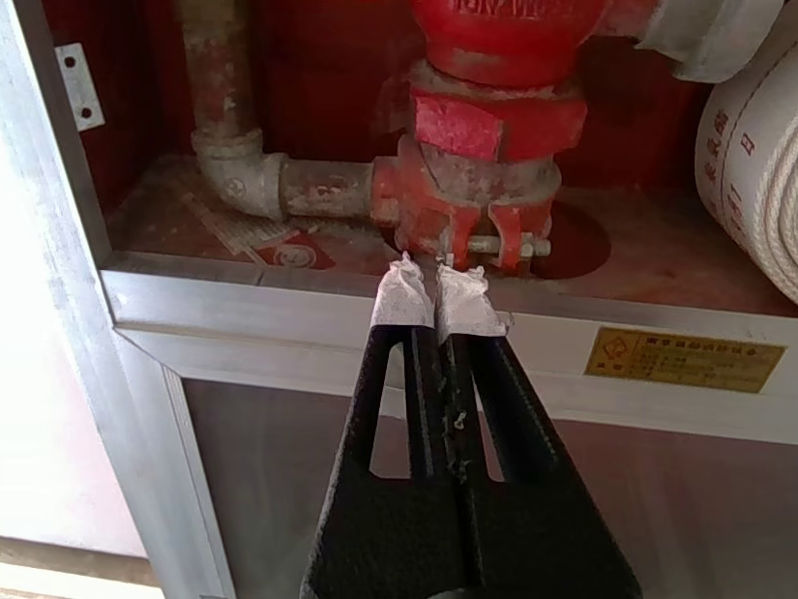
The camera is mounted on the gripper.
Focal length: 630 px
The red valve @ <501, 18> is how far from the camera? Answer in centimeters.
About 27.3 centimeters.
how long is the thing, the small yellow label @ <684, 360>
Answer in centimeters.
That's around 9.1 centimeters.
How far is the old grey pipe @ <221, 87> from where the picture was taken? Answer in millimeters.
Its depth is about 345 millimeters.
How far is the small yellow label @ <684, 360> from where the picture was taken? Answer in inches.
Depth: 12.8 inches.
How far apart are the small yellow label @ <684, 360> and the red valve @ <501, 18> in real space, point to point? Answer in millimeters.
approx 192 millimeters
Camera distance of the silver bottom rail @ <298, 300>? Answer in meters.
About 0.334 meters from the camera.
